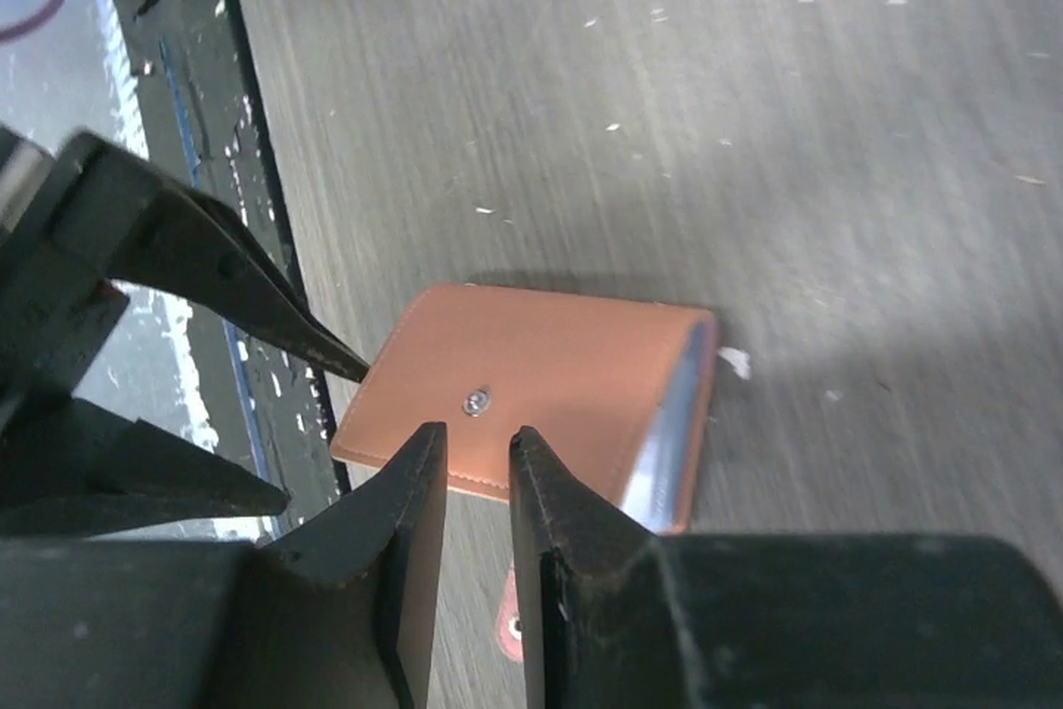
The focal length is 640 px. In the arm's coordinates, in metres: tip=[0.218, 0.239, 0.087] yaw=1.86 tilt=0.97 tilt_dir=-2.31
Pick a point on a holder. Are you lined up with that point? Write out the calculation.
Holder: at (533, 377)
Going straight down, the gripper lands at: (547, 419)
Gap right in the picture: about -0.007 m
Gap up in the picture: about 0.011 m
Picture right, in the arm's axes = (cos(yaw), sin(yaw)) = (cos(1.86), sin(1.86)) = (-0.285, 0.958)
Picture up, in the arm's axes = (-sin(yaw), cos(yaw)) = (-0.958, -0.285)
Move = gap right * picture right + gap up * picture up = -0.007 * (-0.285, 0.958) + 0.011 * (-0.958, -0.285) = (-0.009, -0.010) m
Target = tip + move = (0.218, 0.239) + (-0.009, -0.010) = (0.209, 0.229) m
Length of the move = sqrt((-0.009)^2 + (-0.010)^2) = 0.013 m
Lined up (within 0.02 m)? 0.013 < 0.02, so yes
